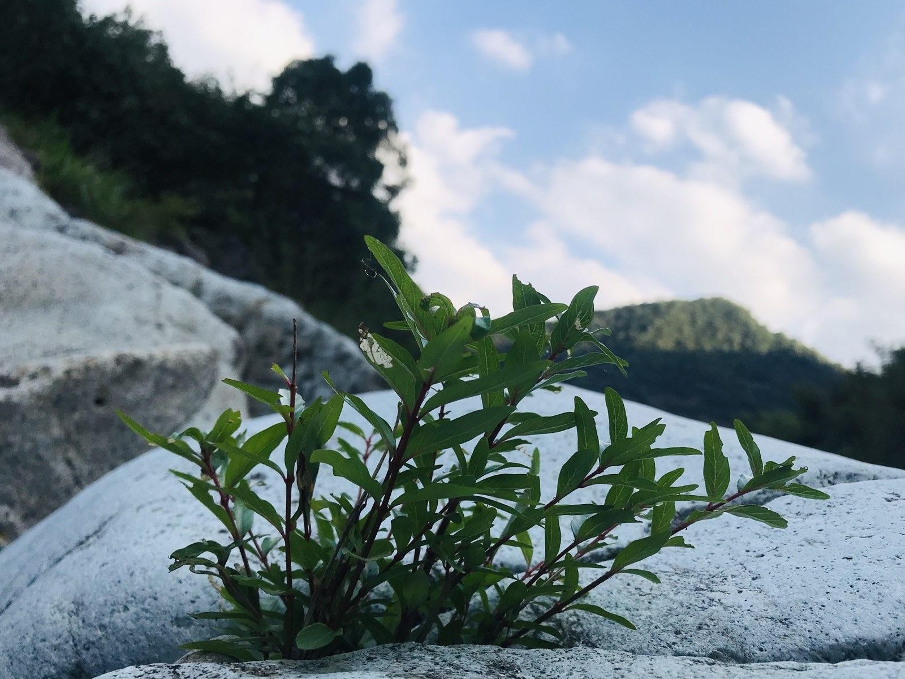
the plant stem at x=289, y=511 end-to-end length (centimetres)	19.3
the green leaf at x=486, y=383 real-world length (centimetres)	6.3
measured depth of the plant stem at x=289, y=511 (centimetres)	49.6
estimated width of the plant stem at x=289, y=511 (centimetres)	0.3
